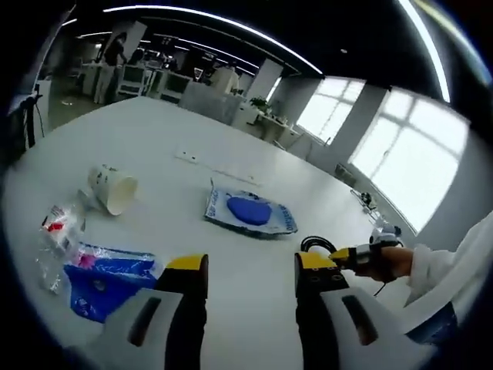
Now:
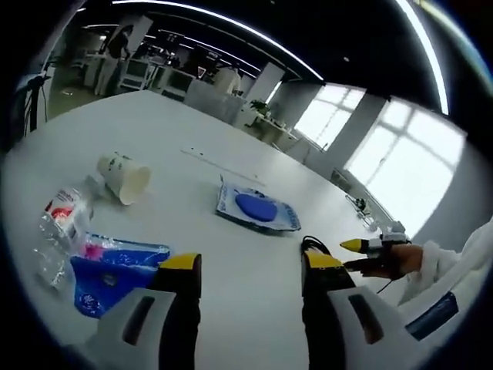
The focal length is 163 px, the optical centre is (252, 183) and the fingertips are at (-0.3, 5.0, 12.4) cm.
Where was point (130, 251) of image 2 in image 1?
[118, 260]
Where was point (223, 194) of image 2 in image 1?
[213, 199]
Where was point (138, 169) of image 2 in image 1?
[123, 180]
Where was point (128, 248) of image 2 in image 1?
[116, 257]
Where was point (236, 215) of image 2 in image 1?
[226, 220]
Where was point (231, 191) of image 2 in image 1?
[223, 195]
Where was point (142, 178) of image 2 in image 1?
[127, 189]
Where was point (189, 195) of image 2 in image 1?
[178, 201]
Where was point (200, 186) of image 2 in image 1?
[192, 192]
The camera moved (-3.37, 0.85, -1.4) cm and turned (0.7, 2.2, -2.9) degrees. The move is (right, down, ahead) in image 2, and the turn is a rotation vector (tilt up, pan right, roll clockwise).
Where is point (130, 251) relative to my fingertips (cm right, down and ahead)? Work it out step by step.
Same point in image 1: (118, 260)
Lens distortion: too large to triangulate
Estimated depth ≈ 14.6 cm
Right of the camera ≈ -15.0 cm
Down from the camera ≈ 8.5 cm
Offset = (right, down, depth) − fingertips = (-15.0, 8.5, 14.6) − (-0.3, 5.0, 12.4) = (-14.7, 3.5, 2.2) cm
Between the fingers? no
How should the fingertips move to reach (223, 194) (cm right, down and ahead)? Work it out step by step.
Same point in image 1: (213, 199)
Lens distortion: small
Without the rotation = (213, 199) rotated by (-0.7, -2.2, 2.9) degrees = (205, 199)
Parallax in x = 205 − 223 = -18 px
Pixels from centre = 205 − 252 = -47 px
Depth = (focal length × move right − pixels from centre × move ahead) ÷ parallax = (163 × (-3.37) − (-47) × (-1.4)) ÷ (-18) = (-549.31 − 65.8) ÷ (-18) = -615.11 ÷ (-18) = 34.2 cm
Right of the camera = (x − centre x) × depth ÷ focal length = (223 − 252) × 34.2 ÷ 163 = -6.1 cm
Down from the camera = (y − centre y) × depth ÷ focal length = (194 − 183) × 34.2 ÷ 163 = 2.3 cm
Offset = (right, down, depth) − fingertips = (-6.1, 2.3, 34.2) − (-0.3, 5.0, 12.4) = (-5.8, -2.7, 21.8) cm
Between the fingers? no
